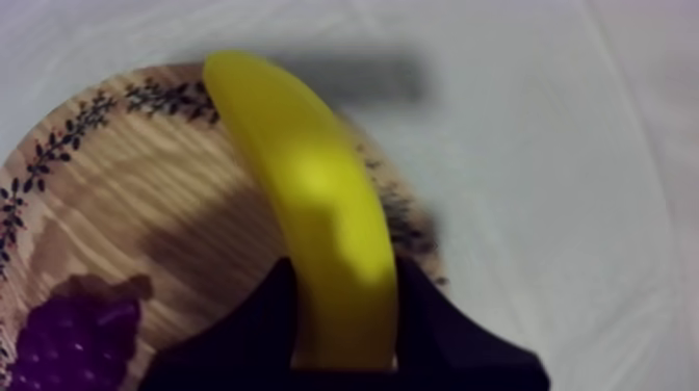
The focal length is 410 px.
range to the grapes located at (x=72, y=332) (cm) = 14.8
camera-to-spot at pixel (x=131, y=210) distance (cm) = 19.7
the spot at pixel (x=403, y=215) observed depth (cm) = 22.4
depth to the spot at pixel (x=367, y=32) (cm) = 23.0
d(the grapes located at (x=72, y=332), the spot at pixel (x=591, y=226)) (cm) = 33.9
